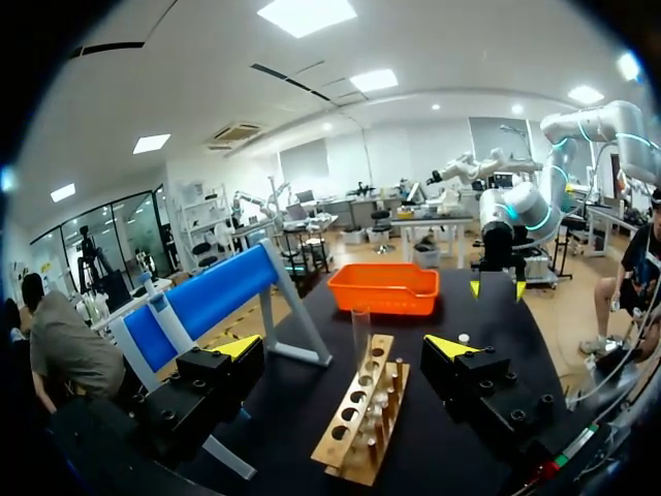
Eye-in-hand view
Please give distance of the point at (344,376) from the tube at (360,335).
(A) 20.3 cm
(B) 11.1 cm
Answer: (A) 20.3 cm
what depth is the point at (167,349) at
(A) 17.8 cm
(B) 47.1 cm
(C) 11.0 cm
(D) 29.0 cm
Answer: (A) 17.8 cm
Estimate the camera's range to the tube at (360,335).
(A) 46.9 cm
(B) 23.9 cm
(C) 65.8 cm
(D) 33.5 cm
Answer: (B) 23.9 cm
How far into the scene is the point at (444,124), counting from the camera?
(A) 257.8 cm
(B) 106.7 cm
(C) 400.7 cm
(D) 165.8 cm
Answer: (C) 400.7 cm
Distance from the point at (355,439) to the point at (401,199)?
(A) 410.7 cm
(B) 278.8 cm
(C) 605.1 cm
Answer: (A) 410.7 cm
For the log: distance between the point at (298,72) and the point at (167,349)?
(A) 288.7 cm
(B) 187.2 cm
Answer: (A) 288.7 cm
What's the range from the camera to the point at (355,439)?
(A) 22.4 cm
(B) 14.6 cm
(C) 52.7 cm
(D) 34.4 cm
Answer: (A) 22.4 cm
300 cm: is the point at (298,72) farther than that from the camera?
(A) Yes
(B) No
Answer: (B) No
